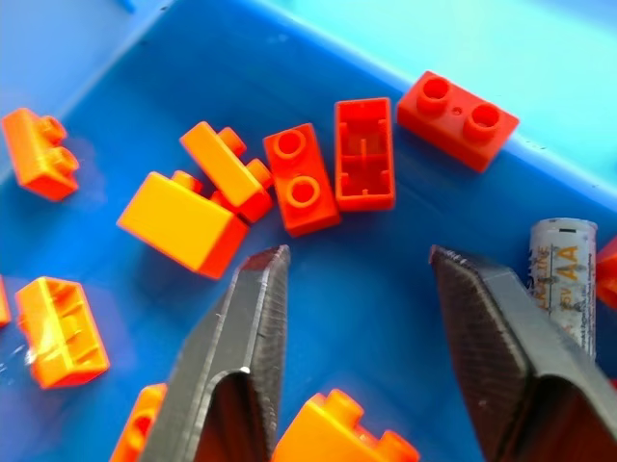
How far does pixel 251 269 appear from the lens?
0.084 m

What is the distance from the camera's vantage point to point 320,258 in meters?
0.128

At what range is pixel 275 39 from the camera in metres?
0.158

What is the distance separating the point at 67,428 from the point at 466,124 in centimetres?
16.5

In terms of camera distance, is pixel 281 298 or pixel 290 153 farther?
pixel 290 153

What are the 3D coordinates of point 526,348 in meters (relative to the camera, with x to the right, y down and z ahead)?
(0.036, 0.019, 0.060)

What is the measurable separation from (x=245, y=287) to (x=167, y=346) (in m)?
0.070

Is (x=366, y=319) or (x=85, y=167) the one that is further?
(x=85, y=167)

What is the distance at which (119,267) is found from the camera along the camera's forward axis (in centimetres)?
14.2

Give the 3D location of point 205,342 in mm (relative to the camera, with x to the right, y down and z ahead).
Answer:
(-17, 19, 65)

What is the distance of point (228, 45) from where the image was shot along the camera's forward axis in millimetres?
163

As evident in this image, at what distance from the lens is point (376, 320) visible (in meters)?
0.117

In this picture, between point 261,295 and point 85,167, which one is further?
point 85,167

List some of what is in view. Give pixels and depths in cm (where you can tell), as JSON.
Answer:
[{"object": "grey-silver battery", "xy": [564, 280], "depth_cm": 10.0}, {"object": "blue bin", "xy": [598, 58]}]

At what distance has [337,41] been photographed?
0.152 metres

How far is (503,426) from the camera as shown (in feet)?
0.211

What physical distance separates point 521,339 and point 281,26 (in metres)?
0.150

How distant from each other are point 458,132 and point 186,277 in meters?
0.104
